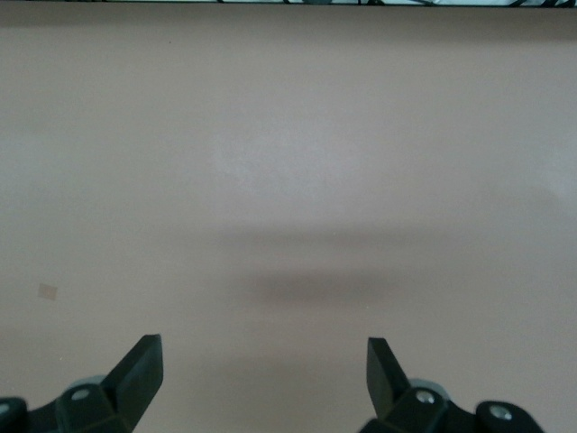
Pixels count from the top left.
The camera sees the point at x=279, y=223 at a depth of 22 inches.
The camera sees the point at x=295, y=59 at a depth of 21 inches.
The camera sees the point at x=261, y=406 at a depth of 23 inches.
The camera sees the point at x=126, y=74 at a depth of 21 inches.
